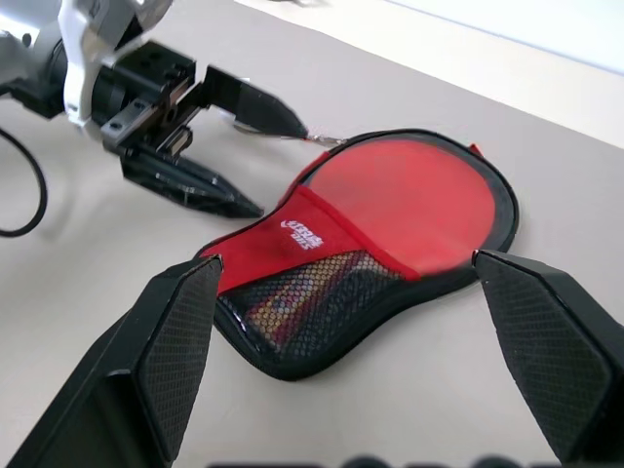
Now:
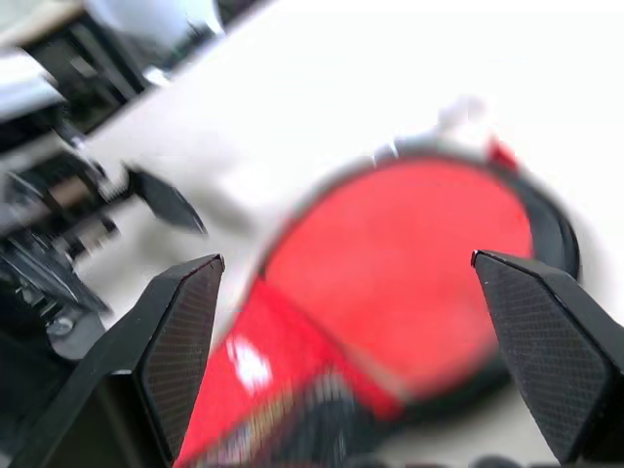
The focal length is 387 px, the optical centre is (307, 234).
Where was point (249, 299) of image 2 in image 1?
[292, 195]
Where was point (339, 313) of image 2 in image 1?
[364, 218]
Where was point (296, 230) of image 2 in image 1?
[329, 160]
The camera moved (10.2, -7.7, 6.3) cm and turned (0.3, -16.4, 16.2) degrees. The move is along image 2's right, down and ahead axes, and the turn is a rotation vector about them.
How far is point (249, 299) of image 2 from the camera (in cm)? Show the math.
Same point in image 1: (292, 195)
Lens distortion: small
With the camera's turn undone = (292, 195) rotated by (-0.3, 16.4, -16.2) degrees = (393, 186)
Parallax in x = 393 − 249 = 144 px
Pixels from centre = 393 − 307 = 86 px
Depth = (focal length × move right − pixels from centre × move ahead) / parallax = (387 × 10.2 − 86 × 6.3) / 144 = (3947.4 − 541.8) / 144 = 3405.6 / 144 = 23.6 cm
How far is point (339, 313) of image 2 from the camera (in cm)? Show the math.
Same point in image 1: (364, 218)
Lens distortion: small
With the camera's turn undone = (364, 218) rotated by (-0.3, 16.4, -16.2) degrees = (477, 186)
Parallax in x = 477 − 339 = 138 px
Pixels from centre = 477 − 307 = 170 px
Depth = (focal length × move right − pixels from centre × move ahead) / parallax = (387 × 10.2 − 170 × 6.3) / 138 = (3947.4 − 1071) / 138 = 2876.4 / 138 = 20.8 cm
